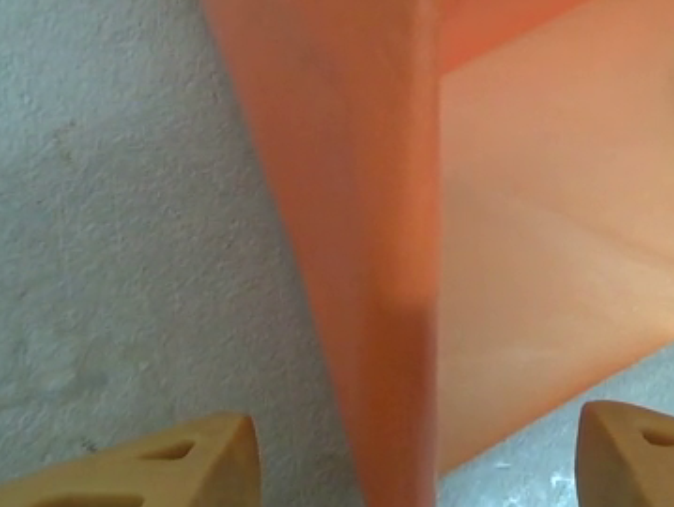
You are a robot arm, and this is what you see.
Between the spot at (353, 79) and the spot at (57, 297), the one that comes first in depth is the spot at (353, 79).
Between the spot at (536, 109) and the spot at (15, 241), the one that comes first in depth is the spot at (15, 241).
distance from the spot at (571, 81) to the spot at (231, 374) is roughly 3.0 in
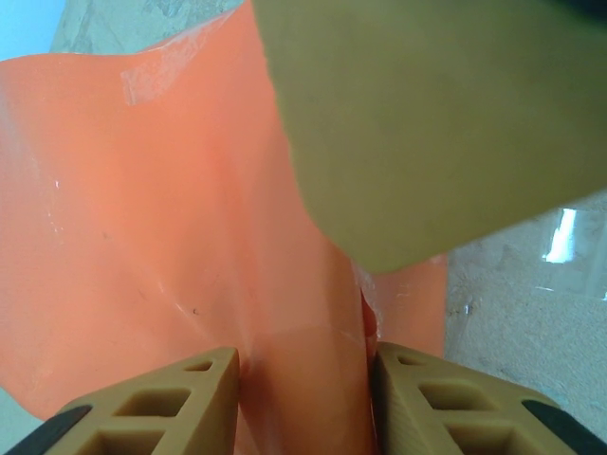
Between the spot at (386, 359) and the spot at (53, 230), the one that comes first in depth is the spot at (386, 359).
Between the spot at (491, 297) and the spot at (445, 389), the one that comes first in depth is the spot at (445, 389).
distance from the spot at (106, 234) to the spot at (126, 350) is roughly 1.6 in
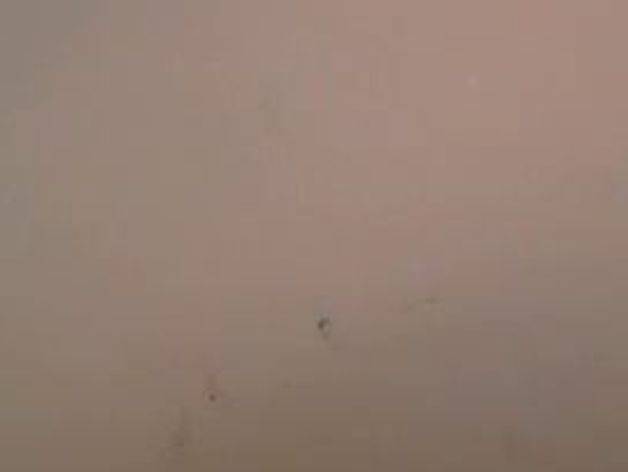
distance from the spot at (24, 3) to the spot at (377, 15) is roughly 1.5 in
